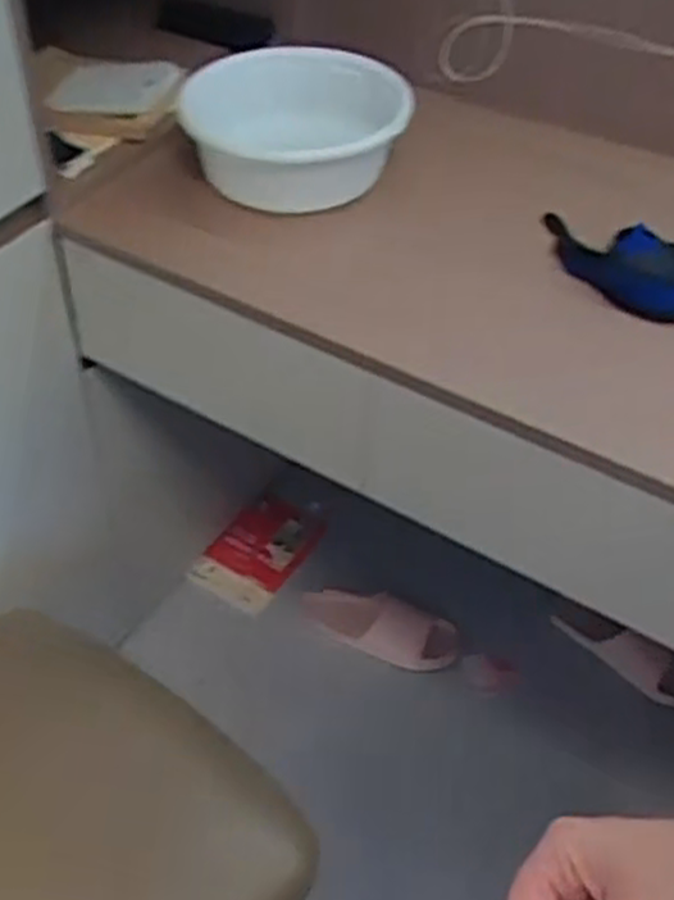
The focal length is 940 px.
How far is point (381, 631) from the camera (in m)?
1.484
